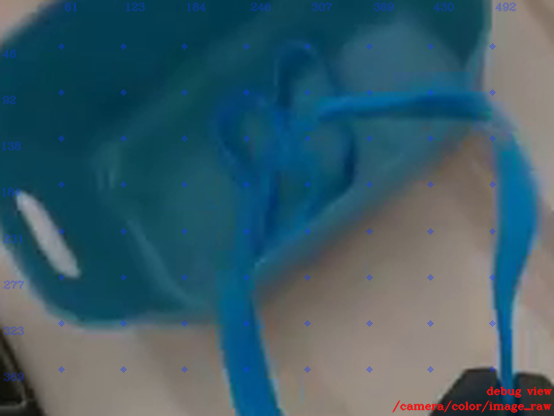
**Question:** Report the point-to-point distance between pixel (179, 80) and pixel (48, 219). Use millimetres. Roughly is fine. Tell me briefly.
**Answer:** 70 millimeters

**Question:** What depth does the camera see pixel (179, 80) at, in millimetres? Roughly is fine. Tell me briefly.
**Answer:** Depth: 306 millimeters.

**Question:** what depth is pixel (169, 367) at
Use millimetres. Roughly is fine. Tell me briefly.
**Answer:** About 286 millimeters.

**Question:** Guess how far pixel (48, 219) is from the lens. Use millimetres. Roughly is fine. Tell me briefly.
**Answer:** Looks like 275 millimeters.

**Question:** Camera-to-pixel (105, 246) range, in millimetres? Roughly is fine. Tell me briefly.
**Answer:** It's about 287 millimeters away.

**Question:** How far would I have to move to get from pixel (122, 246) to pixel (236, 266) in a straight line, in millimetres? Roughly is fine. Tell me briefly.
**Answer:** About 42 millimeters.

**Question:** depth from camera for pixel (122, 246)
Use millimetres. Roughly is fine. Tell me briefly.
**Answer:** Approximately 294 millimeters.

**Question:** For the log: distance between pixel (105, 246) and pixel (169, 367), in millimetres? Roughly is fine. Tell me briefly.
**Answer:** The distance is about 47 millimeters.

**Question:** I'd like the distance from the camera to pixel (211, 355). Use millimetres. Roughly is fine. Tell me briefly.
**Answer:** 282 millimeters, roughly.

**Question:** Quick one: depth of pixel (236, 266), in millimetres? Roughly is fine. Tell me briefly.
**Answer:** Somewhere near 280 millimeters.

